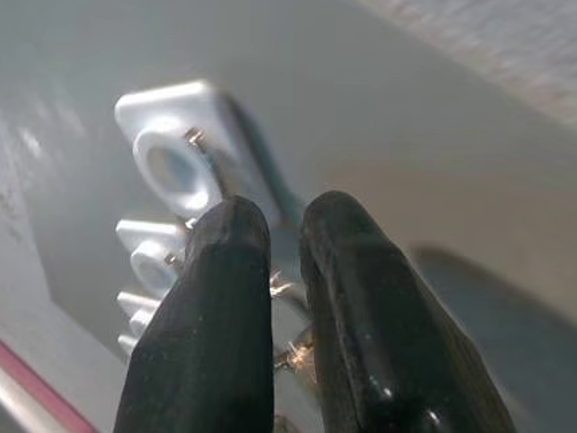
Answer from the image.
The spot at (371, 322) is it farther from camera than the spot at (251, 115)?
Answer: No
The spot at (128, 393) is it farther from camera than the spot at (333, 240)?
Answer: No
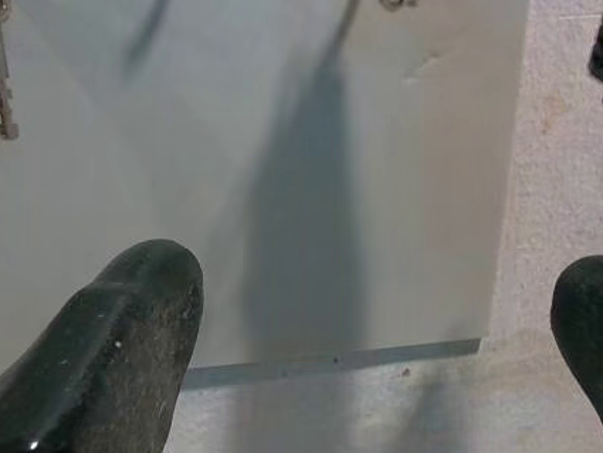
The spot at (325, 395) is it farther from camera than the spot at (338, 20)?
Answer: Yes
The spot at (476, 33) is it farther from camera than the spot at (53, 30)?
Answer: Yes
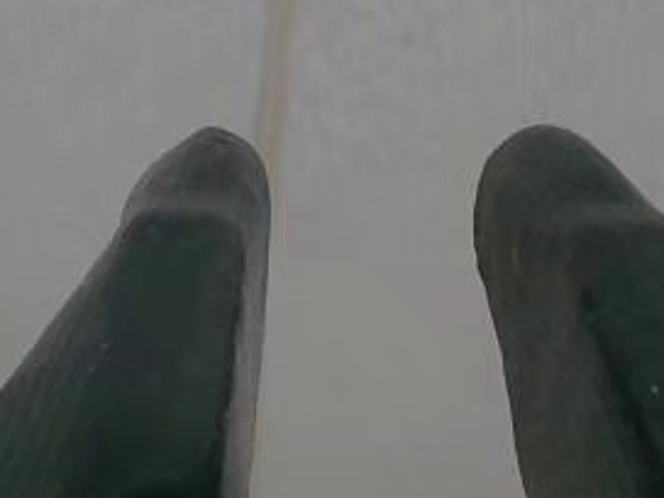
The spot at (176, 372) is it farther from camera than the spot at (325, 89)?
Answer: No
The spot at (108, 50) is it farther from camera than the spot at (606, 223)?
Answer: Yes
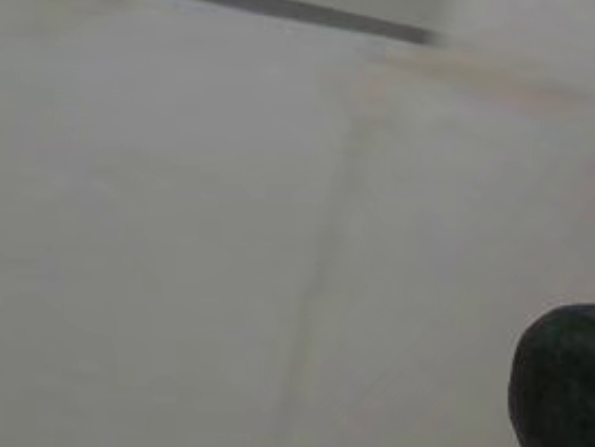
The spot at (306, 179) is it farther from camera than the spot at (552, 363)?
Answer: Yes
